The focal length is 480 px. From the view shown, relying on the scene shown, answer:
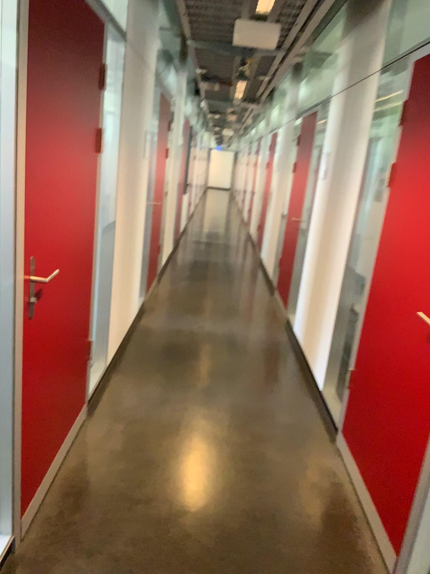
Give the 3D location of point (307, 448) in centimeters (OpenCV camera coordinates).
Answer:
(53, 96, 274)

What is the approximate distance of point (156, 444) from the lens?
2.61 metres

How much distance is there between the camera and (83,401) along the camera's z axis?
2.56 meters

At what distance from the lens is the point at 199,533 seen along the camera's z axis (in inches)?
79.7

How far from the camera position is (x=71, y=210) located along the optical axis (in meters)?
2.01

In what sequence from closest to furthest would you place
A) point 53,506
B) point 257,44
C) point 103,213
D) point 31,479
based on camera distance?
1. point 31,479
2. point 53,506
3. point 103,213
4. point 257,44

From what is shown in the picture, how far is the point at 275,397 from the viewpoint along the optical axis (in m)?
3.31

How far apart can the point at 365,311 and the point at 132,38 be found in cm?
216

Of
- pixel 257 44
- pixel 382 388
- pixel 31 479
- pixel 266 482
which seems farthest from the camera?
pixel 257 44

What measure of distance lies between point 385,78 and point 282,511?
7.95ft

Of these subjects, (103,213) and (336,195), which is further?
(336,195)

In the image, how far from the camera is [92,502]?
83.7 inches

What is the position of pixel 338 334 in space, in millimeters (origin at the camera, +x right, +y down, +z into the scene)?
(829, 357, 3209)

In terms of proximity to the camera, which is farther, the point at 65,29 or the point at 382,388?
the point at 382,388

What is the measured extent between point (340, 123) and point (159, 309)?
7.96 feet

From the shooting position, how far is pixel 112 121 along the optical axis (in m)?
2.59

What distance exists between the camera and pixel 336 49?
158 inches

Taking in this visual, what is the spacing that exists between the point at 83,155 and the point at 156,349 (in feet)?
6.82

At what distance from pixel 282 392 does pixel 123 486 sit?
1472 millimetres

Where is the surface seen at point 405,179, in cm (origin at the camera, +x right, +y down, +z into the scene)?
(88, -47, 222)

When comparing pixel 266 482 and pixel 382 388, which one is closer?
pixel 382 388

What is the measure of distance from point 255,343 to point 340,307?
47.5 inches

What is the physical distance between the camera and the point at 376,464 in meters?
2.23
